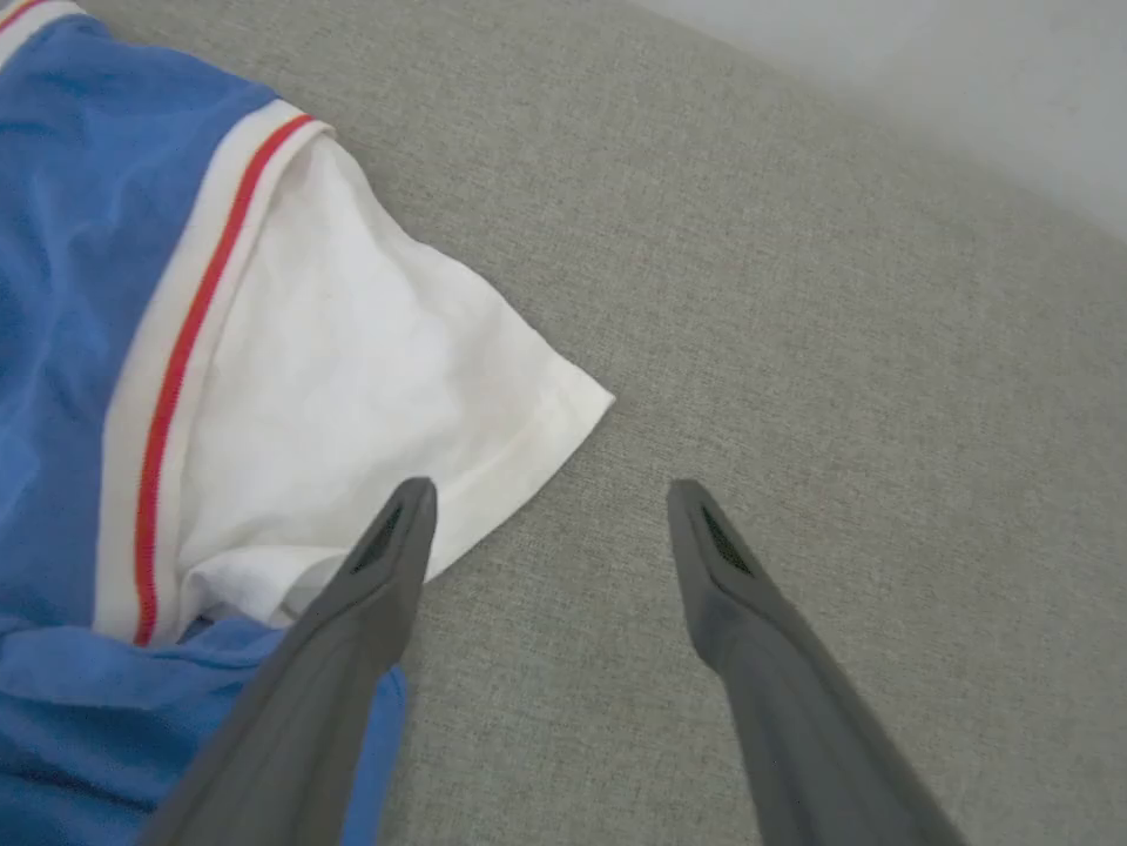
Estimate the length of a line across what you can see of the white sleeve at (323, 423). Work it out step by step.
True span ≈ 12.1 cm
Opposite edges: (180, 580), (467, 268)
Span in the image = √((467 − 180)² + (580 − 268)²) = 424 px
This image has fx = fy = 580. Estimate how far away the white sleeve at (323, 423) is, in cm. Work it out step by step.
Distance = focal length × true span / span in the image = 580 × 12.1 / 424 = 16.6 cm
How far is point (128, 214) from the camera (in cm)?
16.0
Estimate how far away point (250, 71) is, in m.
0.200
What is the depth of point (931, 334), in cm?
23.3
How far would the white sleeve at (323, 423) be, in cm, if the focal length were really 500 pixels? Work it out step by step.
Distance = focal length × true span / span in the image = 500 × 12.1 / 424 = 14.3 cm
